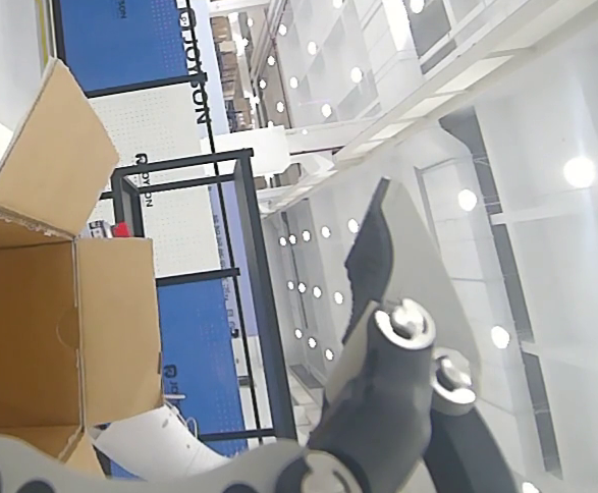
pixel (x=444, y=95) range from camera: 5767 mm
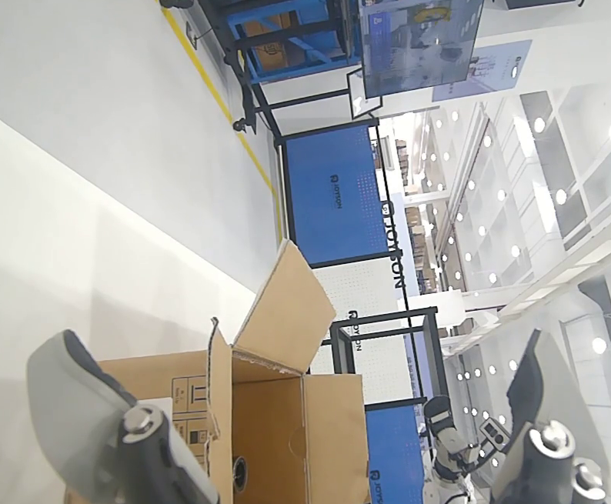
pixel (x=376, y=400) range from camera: 3114 mm
